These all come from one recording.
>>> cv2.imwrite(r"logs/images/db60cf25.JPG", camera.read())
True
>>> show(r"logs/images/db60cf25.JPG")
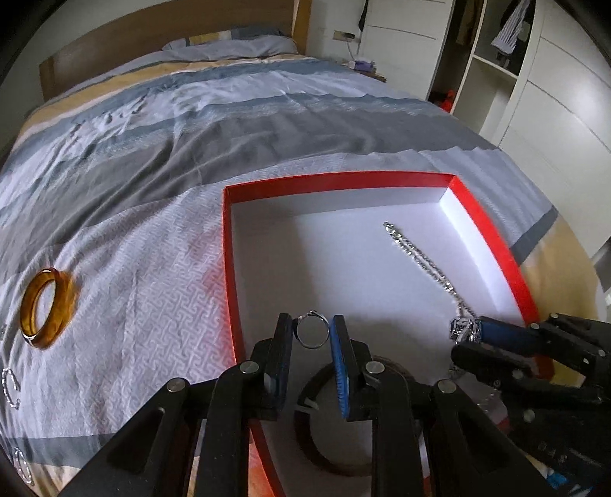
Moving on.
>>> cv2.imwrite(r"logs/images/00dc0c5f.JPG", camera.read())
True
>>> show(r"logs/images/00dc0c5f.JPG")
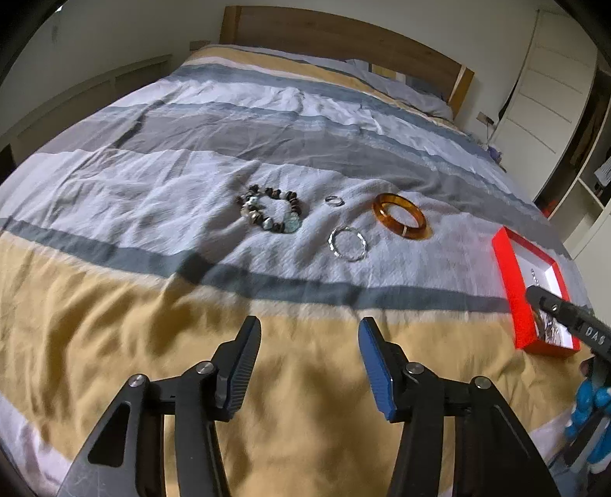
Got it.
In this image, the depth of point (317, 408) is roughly 0.13 metres.
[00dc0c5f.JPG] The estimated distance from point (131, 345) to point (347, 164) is 0.35 metres.
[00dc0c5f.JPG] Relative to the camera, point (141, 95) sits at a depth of 0.49 metres.
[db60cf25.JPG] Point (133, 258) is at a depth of 0.15 metres.
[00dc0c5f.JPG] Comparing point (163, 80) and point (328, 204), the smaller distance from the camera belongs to point (328, 204).
